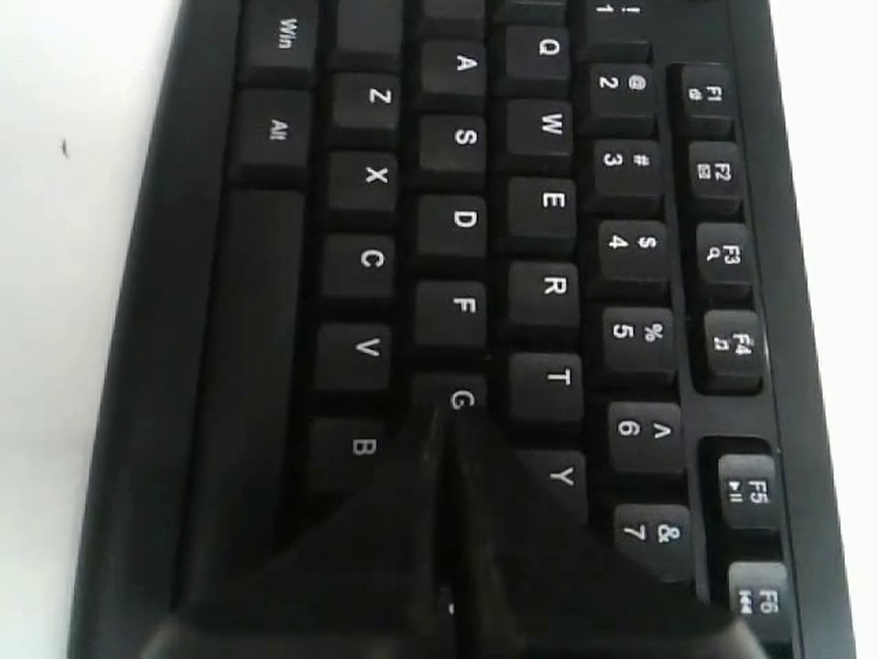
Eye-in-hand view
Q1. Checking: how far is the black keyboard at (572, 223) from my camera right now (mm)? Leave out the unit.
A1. 143

